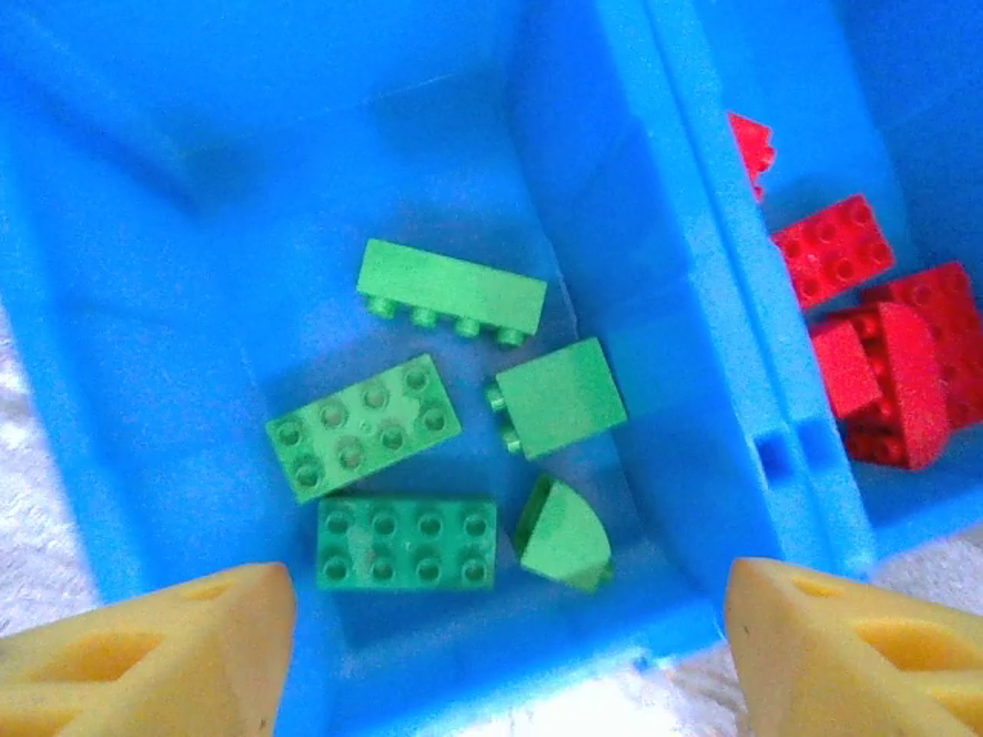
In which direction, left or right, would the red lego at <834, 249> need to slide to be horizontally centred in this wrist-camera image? left
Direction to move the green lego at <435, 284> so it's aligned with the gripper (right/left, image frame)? right
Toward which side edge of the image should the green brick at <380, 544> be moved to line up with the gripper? right
